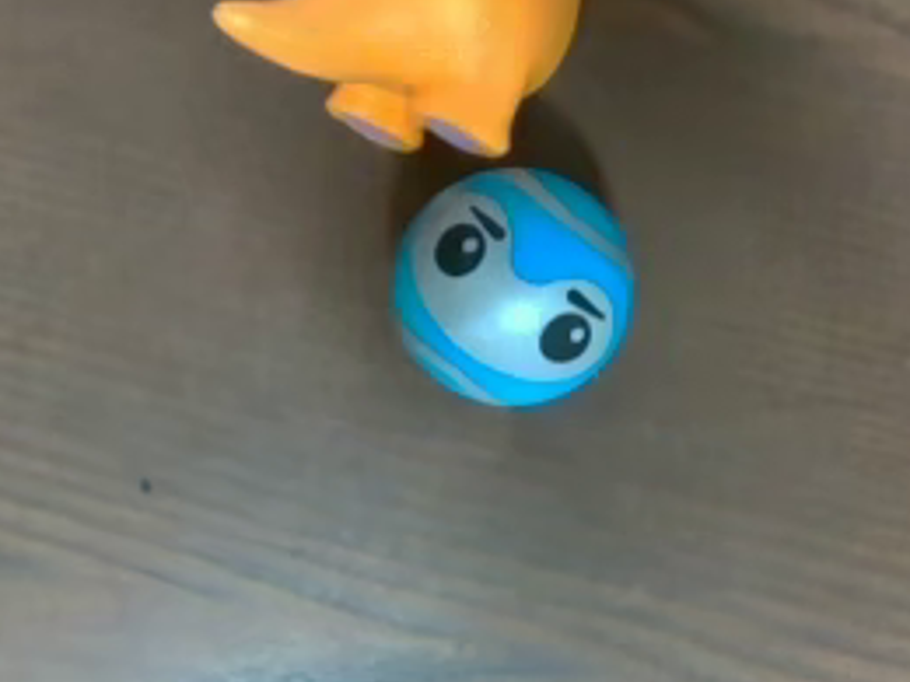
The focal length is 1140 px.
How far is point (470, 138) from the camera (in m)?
0.268
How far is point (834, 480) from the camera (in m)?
0.318
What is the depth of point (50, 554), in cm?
30.0
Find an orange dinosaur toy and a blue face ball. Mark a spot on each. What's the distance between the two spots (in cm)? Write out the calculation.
Orange dinosaur toy: at (432, 26), depth ≈ 26.0 cm
Blue face ball: at (509, 295), depth ≈ 25.4 cm
Difference in the image plane ≈ 6.5 cm
Depth difference = 26.0 - 25.4 = 0.6 cm
Distance = √(difference in the image plane² + depth difference²) = √(6.5² + 0.6²) = 6.5 cm
